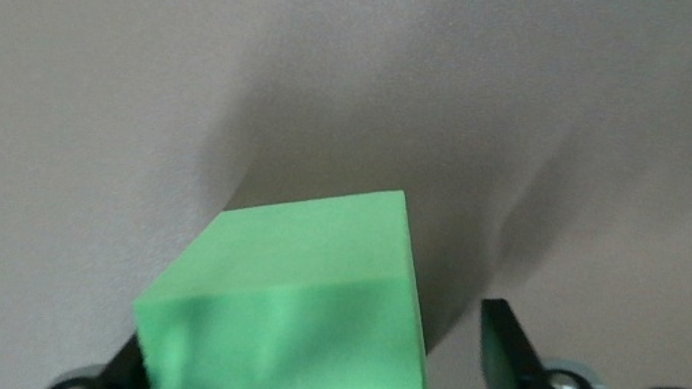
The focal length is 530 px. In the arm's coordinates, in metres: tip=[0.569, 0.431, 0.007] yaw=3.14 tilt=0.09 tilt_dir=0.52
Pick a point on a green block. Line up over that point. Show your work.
Green block: pixel (280, 329)
Spot straight below the gripper: (338, 297)
Error right in the picture ≈ -0.003 m
Error up in the picture ≈ 0.026 m (measured parallel to the ground, though from here the point appears below the landing spot)
Picture right, in the arm's axes = (cos(yaw), sin(yaw)) = (cos(3.14), sin(3.14)) = (-1.000, 0.002)
Picture up, in the arm's axes = (-sin(yaw), cos(yaw)) = (-0.002, -1.000)
Move = error right * picture right + error up * picture up = -0.003 * (-1.000, 0.002) + 0.026 * (-0.002, -1.000) = (0.003, -0.026) m
Target = tip + move = (0.569, 0.431) + (0.003, -0.026) = (0.572, 0.405) m
Length of the move = sqrt(0.003^2 + (-0.026)^2) = 0.026 m
Lined up before moving (within 0.02 m)? 0.026 >= 0.02, so no
